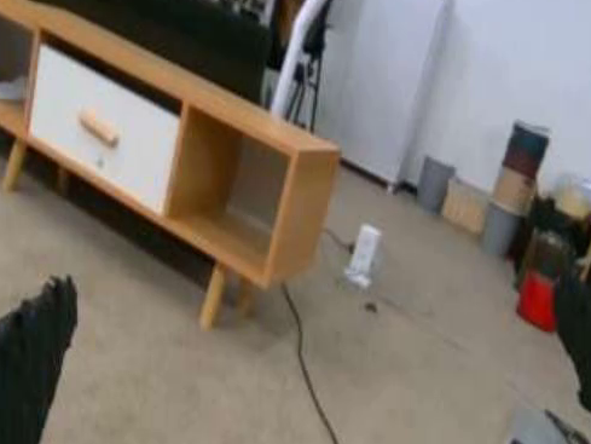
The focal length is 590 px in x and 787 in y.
Camera-wise, pixel [67, 134] or pixel [527, 385], which is closer?
Answer: pixel [67, 134]
Camera-wise, pixel [370, 169] or pixel [68, 244], which is closer?
Answer: pixel [68, 244]
I want to know how far pixel [394, 126] is from the camera. In m, please.
Answer: approx. 4.07 m
How far from the camera would you say pixel [428, 142] is in m?
Answer: approx. 4.24 m
How far is pixel [68, 244] away from pixel [428, 142] in m?
Answer: approx. 3.17 m
